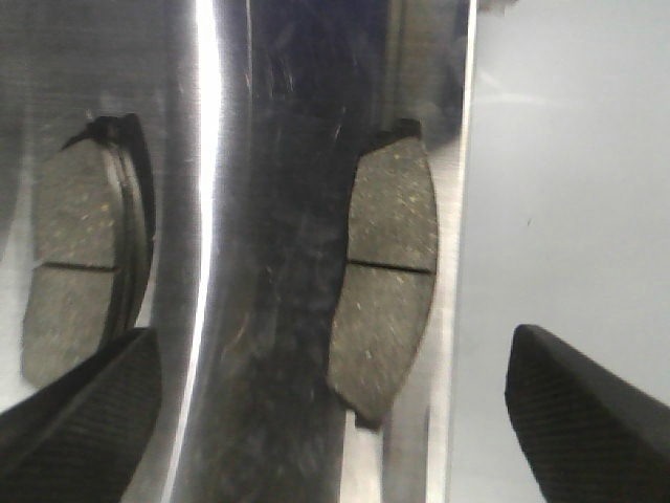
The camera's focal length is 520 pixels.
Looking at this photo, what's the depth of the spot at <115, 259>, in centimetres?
19.0 centimetres.
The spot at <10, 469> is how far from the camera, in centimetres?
6.3 centimetres.
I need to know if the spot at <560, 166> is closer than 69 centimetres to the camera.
No.
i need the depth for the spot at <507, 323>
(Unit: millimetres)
890 millimetres.
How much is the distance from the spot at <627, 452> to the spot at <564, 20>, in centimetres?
96.2 centimetres.
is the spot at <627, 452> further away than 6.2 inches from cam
No.
